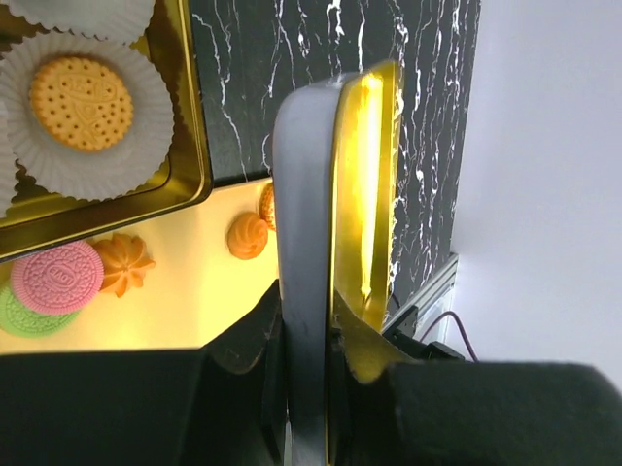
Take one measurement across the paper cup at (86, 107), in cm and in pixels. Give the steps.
Real span: about 8.0 cm
Edges: (86, 39), (86, 199)
Span in pixels = 199 - 39 = 160 px
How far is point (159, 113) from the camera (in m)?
0.225
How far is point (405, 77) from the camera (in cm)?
47.9
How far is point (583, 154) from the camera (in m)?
0.623
